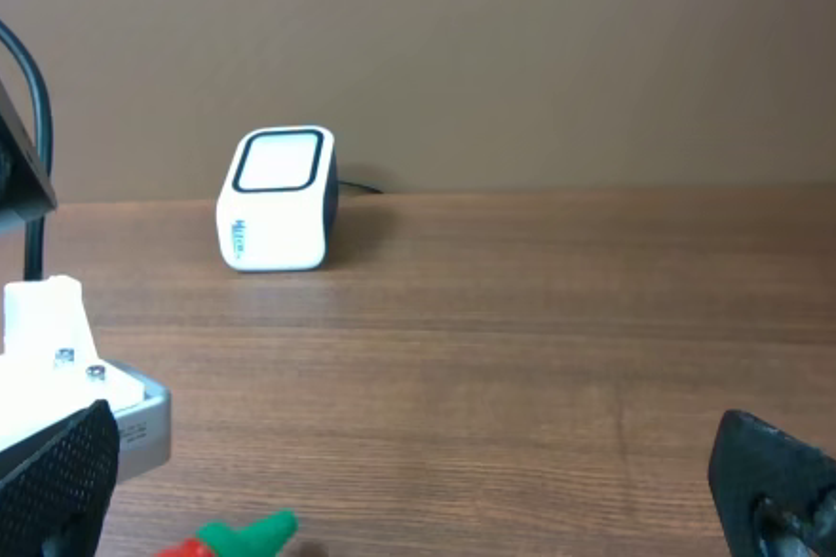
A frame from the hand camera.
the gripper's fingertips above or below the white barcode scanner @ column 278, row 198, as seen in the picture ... below
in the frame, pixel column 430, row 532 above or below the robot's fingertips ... below
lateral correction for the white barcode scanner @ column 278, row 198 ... left
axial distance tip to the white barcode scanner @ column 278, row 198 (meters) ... 0.386
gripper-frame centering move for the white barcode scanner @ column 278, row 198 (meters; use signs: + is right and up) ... [-0.113, -0.126]
